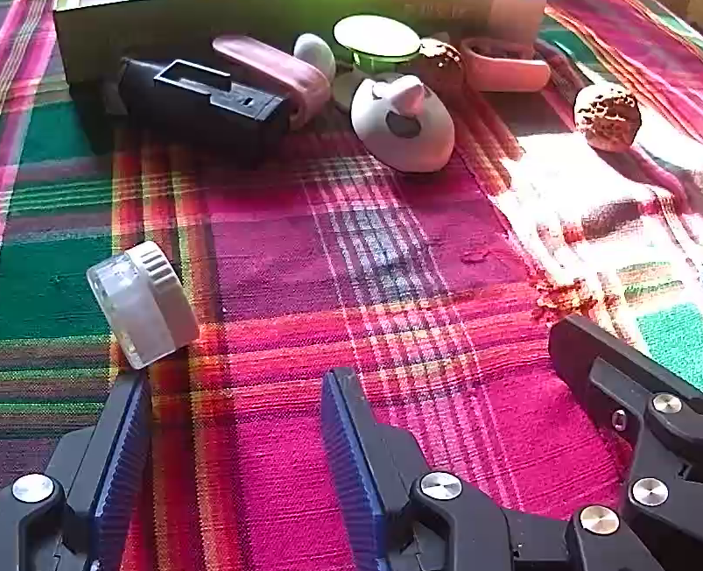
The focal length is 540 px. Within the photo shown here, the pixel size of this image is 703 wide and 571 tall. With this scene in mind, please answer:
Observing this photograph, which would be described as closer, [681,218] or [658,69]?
[681,218]

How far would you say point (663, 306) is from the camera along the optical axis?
0.167 m

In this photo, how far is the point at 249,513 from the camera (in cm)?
11.0

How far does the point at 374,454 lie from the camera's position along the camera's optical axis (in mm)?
91

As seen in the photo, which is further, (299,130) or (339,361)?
(299,130)

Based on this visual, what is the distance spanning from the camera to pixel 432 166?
184 mm

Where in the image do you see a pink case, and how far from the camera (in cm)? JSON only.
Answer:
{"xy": [277, 74], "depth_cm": 17.9}

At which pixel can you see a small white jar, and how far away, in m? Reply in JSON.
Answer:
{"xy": [144, 306], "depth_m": 0.111}

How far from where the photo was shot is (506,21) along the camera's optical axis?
0.242m

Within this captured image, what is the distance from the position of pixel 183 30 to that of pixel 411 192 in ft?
0.377

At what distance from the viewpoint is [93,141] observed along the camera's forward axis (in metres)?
0.177

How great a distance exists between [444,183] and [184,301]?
108 mm

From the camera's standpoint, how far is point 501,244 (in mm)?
173

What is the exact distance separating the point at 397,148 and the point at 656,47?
0.294 m

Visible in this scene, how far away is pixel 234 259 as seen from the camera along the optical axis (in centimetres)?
15.2

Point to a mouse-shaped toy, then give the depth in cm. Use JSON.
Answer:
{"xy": [400, 126], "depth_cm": 17.7}

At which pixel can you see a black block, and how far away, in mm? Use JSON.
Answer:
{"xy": [207, 109], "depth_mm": 167}

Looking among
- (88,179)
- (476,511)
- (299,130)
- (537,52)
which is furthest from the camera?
(537,52)

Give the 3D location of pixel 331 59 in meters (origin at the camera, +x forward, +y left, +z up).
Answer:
(0.198, 0.005, 0.088)

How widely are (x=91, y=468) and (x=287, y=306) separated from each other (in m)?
0.076

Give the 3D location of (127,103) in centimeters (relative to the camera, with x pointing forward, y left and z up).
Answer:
(17.4, 7.9, 6.6)
